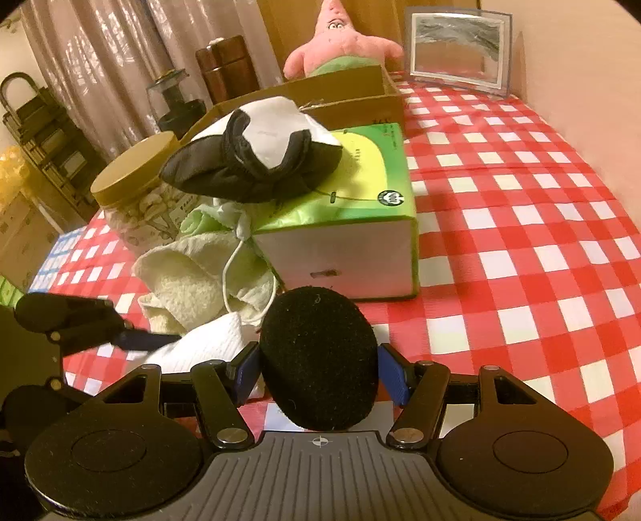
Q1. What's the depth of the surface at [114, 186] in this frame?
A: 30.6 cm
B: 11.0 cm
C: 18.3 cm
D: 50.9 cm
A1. C

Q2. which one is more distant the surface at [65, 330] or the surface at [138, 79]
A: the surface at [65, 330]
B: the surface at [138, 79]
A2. B

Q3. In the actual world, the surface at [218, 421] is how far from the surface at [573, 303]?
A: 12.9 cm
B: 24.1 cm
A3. B

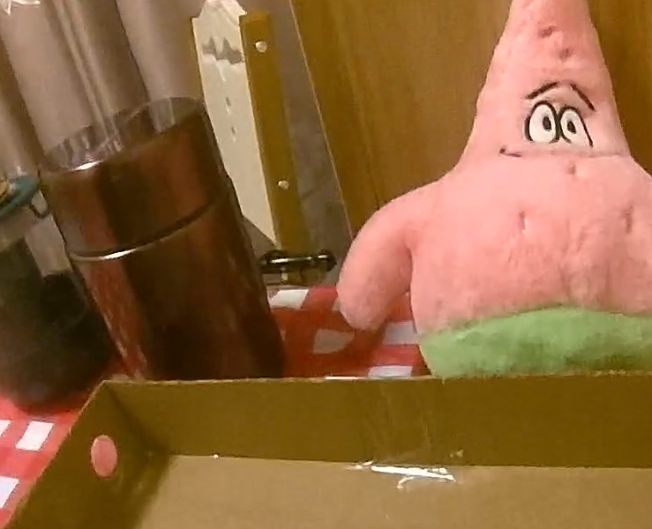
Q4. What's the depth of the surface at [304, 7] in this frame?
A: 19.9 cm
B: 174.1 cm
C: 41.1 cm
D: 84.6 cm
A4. C

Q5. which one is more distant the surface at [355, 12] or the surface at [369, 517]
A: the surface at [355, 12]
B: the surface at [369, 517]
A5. A

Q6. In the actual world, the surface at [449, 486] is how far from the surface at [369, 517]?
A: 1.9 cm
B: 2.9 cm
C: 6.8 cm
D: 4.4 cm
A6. D

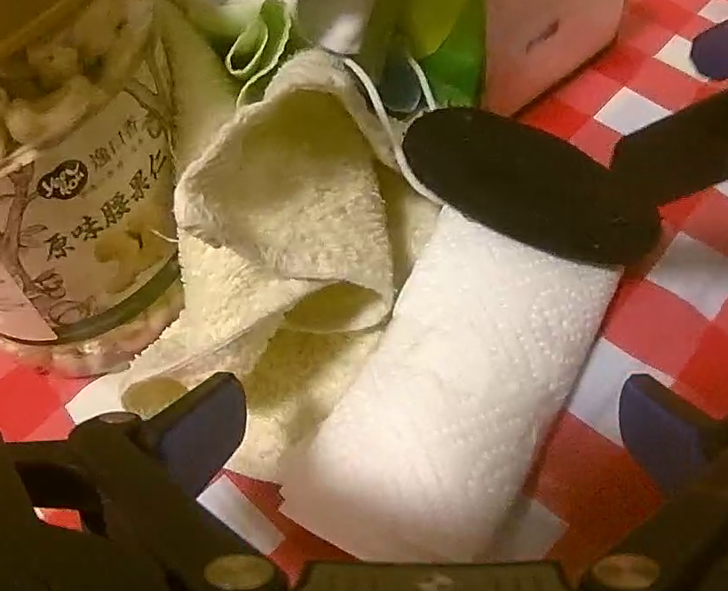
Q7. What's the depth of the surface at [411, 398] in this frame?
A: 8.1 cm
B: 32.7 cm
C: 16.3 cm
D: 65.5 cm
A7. C

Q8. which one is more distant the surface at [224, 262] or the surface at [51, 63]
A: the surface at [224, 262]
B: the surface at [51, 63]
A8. A

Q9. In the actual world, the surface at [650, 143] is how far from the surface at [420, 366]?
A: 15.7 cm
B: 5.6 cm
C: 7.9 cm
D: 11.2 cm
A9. C

